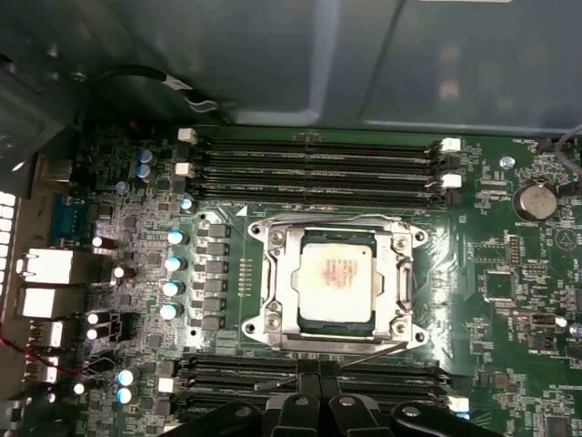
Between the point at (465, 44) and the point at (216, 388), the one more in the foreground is the point at (465, 44).
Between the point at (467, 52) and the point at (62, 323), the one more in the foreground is the point at (467, 52).
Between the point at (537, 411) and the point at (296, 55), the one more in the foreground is the point at (296, 55).
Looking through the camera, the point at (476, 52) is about 14.2 cm away.
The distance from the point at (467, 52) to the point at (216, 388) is 20.0 cm.
